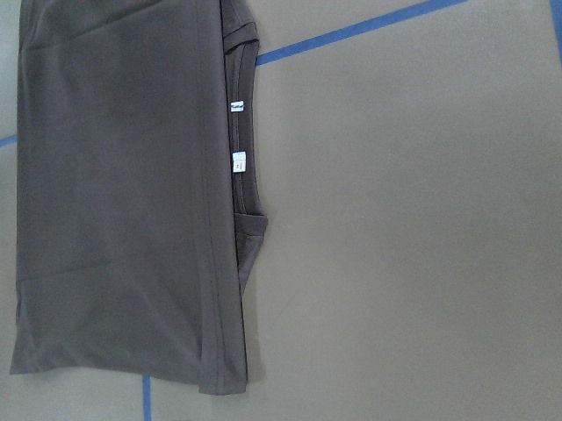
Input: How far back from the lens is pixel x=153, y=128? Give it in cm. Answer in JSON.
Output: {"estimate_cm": 42.5}
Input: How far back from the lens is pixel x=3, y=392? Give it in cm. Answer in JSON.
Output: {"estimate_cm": 48.9}
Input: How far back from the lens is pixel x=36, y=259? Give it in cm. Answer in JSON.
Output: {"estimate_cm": 48.3}
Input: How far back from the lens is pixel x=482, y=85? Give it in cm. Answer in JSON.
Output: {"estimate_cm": 30.4}
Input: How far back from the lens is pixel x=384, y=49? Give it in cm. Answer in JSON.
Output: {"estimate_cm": 33.5}
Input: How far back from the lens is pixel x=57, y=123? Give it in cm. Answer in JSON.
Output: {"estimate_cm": 48.5}
